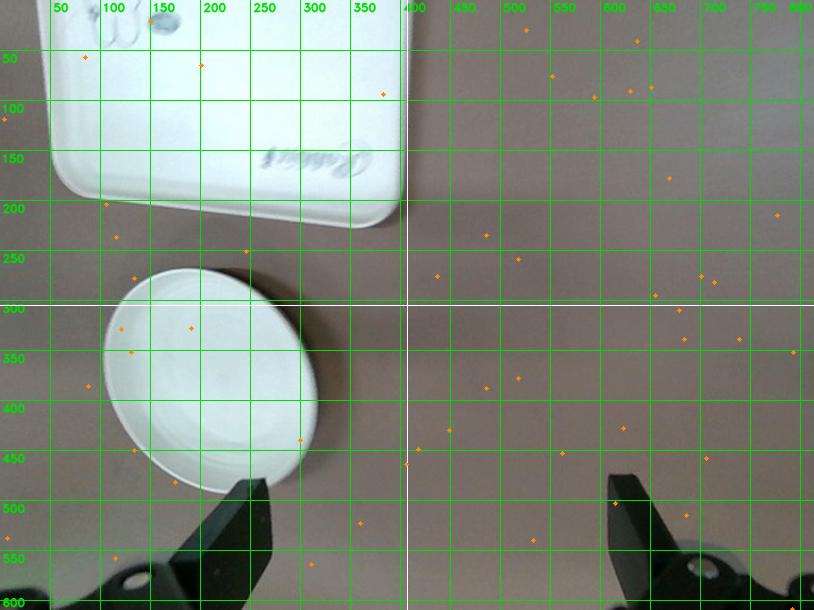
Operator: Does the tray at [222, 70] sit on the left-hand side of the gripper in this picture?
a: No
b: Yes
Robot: b
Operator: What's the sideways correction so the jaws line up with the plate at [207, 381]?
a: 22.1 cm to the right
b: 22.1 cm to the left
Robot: b
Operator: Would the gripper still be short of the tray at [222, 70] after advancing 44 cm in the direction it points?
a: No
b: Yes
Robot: a
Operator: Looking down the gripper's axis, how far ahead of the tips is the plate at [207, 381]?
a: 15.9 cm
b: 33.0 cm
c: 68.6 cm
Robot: b
